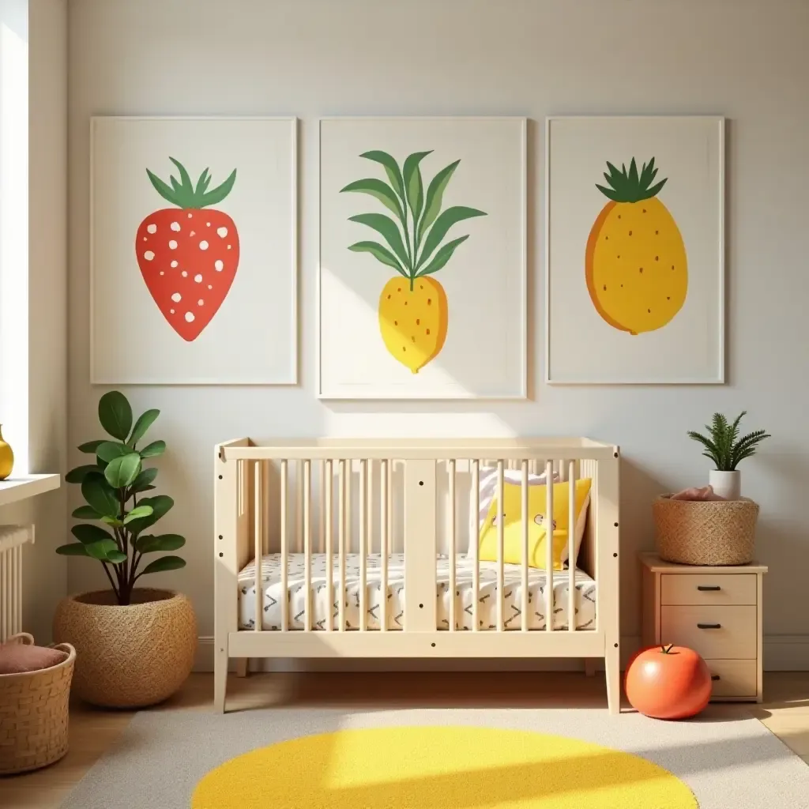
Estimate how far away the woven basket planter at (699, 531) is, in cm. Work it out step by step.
Edge pixels: (655, 529), (755, 533)
Actual span ≈ 31.4 cm
Span in the image = √((755 − 655)² + (533 − 529)²) = 100 px
Focal length ≈ 980 px
Distance from the camera = focal length × actual span ÷ span in the image = 980 × 31.4 ÷ 100 = 307.7 cm
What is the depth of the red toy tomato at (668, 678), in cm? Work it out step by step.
Edge pixels: (624, 682), (711, 682)
Actual span ≈ 24.9 cm
Span in the image = 711 − 624 = 87 px
Distance from the camera = focal length × actual span ÷ span in the image = 980 × 24.9 ÷ 87 = 280.5 cm
